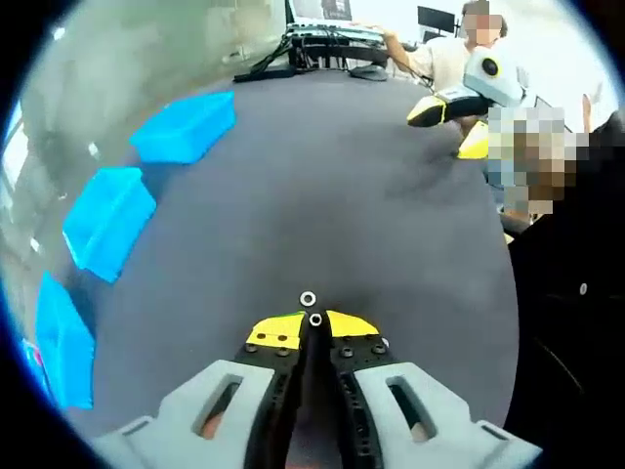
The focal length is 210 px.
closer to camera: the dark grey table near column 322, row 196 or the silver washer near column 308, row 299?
The silver washer is the nearer one.
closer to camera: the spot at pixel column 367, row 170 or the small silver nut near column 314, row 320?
The small silver nut near column 314, row 320 is the nearer one.
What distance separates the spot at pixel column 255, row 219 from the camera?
The depth is 17.0 centimetres.
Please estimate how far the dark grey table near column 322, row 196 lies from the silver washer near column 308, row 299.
I'd say 9.1 centimetres.
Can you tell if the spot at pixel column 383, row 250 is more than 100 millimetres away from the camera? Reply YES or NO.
YES
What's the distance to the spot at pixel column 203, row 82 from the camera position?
I'd estimate 49.0 centimetres.
